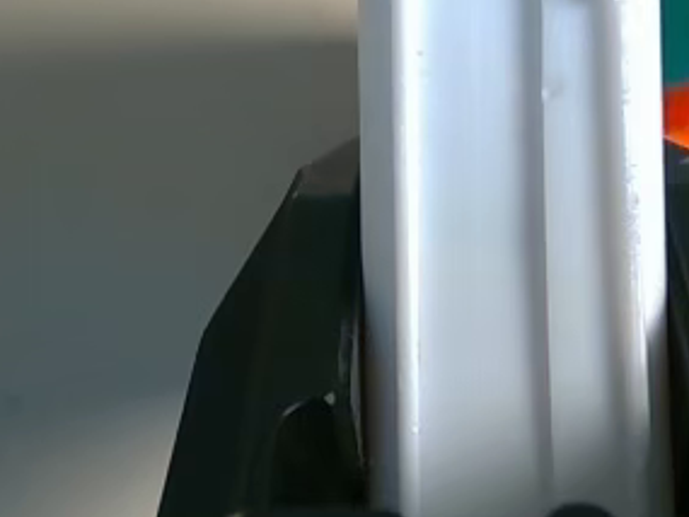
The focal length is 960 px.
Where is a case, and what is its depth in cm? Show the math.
Pixel: (513, 177)
Edge pixels: (363, 189), (660, 182)
Span in pixels = sqrt((660 - 363)**2 + (189 - 182)**2) = 297 px
Physical span ~ 2.7 cm
Depth = focal length * physical span / span in pixels = 960 * 2.7 / 297 = 8.7 cm
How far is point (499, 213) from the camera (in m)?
0.086
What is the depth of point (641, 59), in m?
0.089
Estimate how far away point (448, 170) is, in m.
0.087
